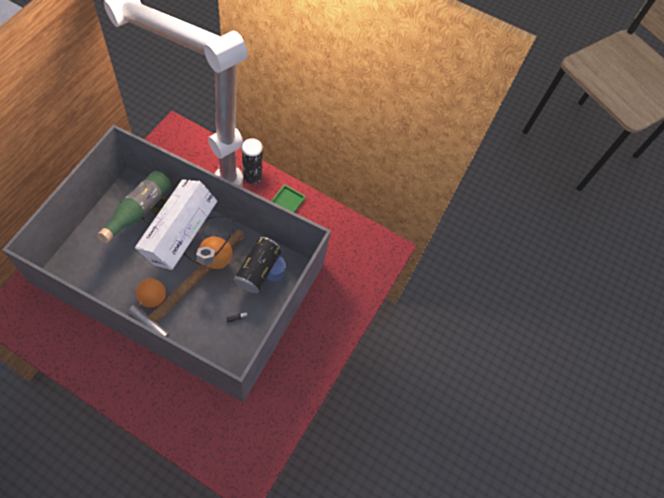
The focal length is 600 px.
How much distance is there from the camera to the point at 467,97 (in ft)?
4.822

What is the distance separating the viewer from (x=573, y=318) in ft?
8.392

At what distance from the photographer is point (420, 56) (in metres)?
1.448

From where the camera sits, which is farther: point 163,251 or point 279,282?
point 279,282

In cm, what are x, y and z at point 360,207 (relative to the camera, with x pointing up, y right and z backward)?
(14.4, 9.6, -208.3)

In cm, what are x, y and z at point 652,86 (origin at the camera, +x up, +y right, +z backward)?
(67.6, 133.0, -258.7)

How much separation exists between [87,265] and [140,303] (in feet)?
0.646

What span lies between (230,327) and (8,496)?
1239 millimetres

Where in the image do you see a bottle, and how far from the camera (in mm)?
(136, 205), 1391 mm

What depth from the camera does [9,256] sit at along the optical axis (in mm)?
1284

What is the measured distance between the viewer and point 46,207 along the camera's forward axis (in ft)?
4.390

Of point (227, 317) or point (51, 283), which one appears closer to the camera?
point (51, 283)

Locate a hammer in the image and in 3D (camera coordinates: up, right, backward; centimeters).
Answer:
[177, 293], at (-10.7, -36.8, -141.3)

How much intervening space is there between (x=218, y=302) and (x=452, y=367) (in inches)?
49.54

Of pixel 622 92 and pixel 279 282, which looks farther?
pixel 622 92

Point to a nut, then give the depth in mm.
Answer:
(206,255), 1383 mm

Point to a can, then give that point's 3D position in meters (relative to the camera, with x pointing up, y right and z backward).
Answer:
[252,161], at (0.222, -0.202, -1.520)

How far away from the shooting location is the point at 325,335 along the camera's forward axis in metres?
1.436

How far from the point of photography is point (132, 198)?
1.396 meters

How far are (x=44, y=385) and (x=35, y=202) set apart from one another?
0.837 metres

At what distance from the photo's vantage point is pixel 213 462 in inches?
50.17
